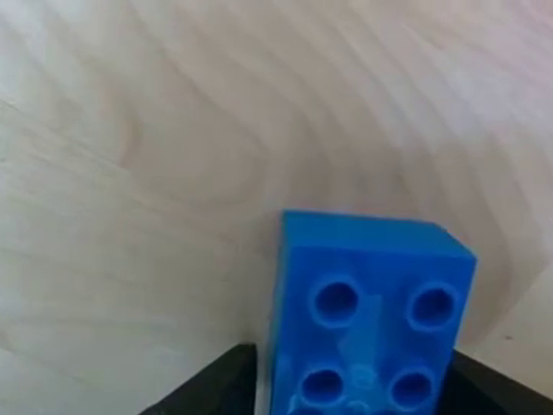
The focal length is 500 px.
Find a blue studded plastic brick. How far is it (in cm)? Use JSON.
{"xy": [374, 273], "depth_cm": 8.0}
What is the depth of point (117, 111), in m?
0.084
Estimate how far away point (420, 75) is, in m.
0.087
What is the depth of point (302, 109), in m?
0.087
